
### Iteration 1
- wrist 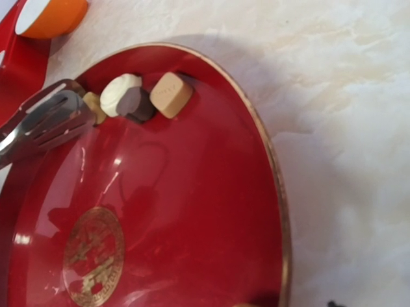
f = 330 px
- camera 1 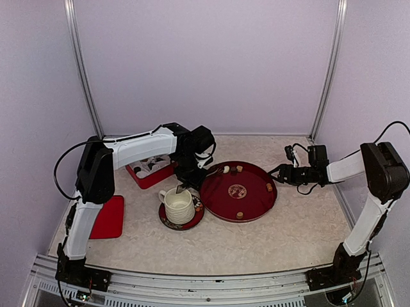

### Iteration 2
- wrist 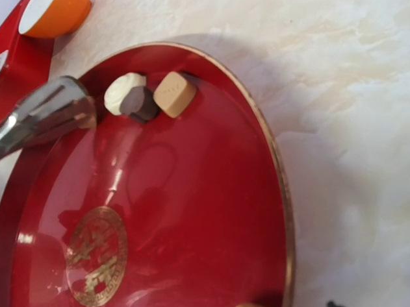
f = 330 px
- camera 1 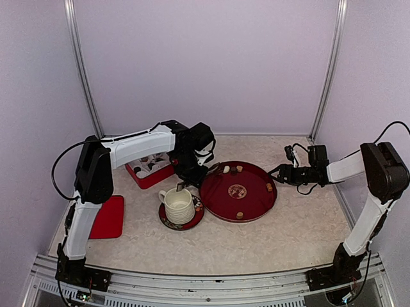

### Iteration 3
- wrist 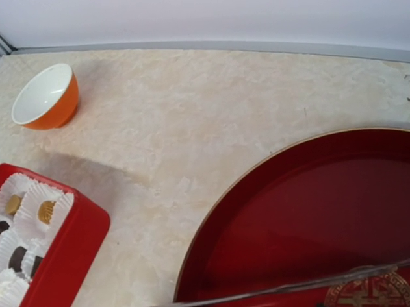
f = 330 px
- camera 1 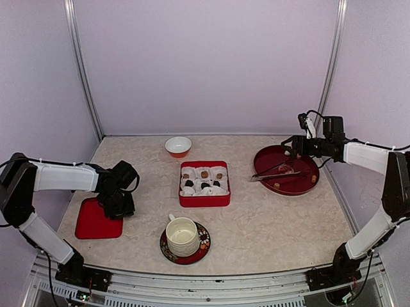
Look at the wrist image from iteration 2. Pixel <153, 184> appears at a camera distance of 8in.
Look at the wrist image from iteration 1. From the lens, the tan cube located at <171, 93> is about 8in away.
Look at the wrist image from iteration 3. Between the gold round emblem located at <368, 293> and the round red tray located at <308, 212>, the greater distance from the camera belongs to the round red tray.
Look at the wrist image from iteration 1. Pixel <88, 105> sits 10in from the camera.
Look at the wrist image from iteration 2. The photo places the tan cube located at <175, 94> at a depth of 8in.
